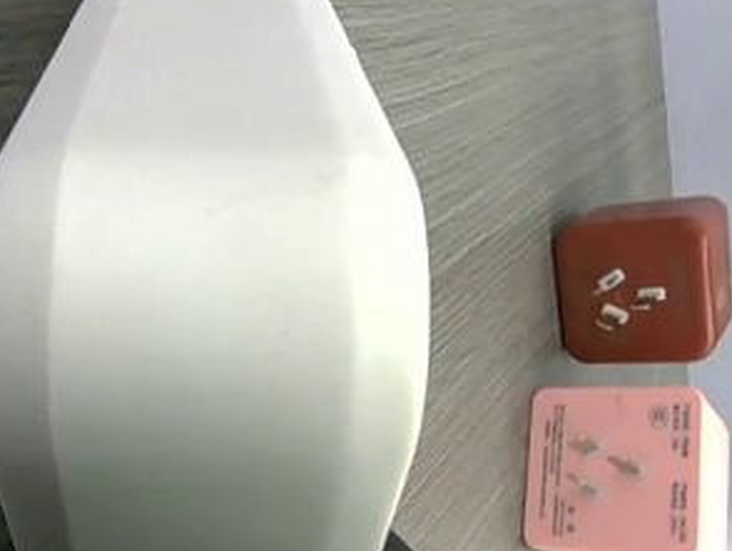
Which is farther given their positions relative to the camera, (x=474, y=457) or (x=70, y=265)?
(x=474, y=457)

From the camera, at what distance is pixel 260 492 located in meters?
0.072

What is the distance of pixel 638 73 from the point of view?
21.61 inches

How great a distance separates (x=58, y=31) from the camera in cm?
16.5

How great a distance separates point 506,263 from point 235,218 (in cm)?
29.6

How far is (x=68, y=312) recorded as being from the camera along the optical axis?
0.064 meters

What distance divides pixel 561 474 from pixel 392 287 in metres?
0.304

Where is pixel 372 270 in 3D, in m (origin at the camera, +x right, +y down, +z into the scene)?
(0.000, 0.000, 0.069)

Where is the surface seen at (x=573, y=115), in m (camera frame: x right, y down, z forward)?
(0.087, -0.067, 0.441)

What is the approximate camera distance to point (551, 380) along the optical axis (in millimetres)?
398

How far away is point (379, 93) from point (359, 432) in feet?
0.696

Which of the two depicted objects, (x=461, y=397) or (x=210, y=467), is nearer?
(x=210, y=467)

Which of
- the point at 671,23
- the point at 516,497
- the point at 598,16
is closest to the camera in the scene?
the point at 516,497

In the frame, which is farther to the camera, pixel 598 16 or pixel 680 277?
pixel 598 16

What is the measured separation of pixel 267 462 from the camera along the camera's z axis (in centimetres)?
7.1

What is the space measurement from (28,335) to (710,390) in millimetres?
692

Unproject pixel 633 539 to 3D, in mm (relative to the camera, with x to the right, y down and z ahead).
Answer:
(91, 90, 341)

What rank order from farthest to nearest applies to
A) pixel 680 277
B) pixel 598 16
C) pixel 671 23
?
pixel 671 23
pixel 598 16
pixel 680 277

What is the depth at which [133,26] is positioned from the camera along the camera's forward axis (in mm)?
90

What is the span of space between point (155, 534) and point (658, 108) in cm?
55.8

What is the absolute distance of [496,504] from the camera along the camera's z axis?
0.337m

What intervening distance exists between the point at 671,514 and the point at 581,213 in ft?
0.494

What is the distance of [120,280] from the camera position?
0.065 meters
